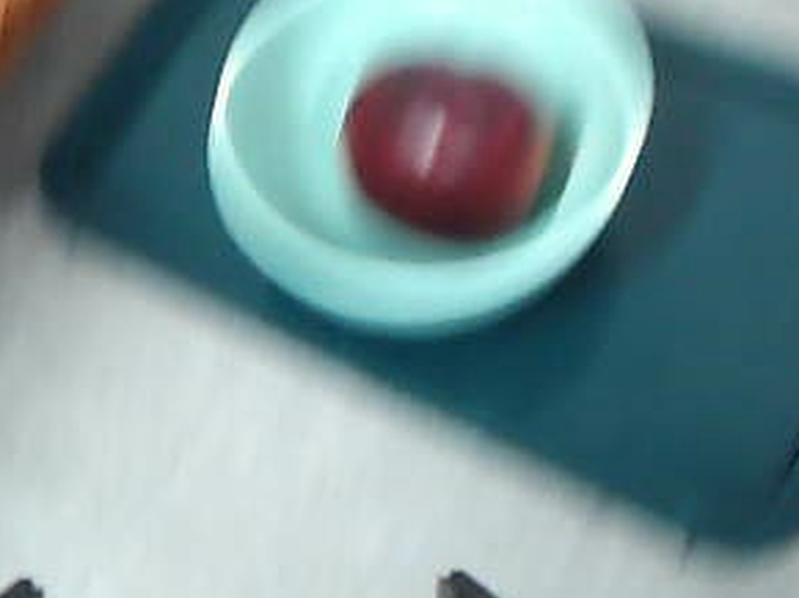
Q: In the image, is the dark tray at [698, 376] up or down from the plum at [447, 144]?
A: Down
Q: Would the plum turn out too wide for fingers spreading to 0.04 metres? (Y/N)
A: Y
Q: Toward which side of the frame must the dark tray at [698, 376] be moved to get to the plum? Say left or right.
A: Left
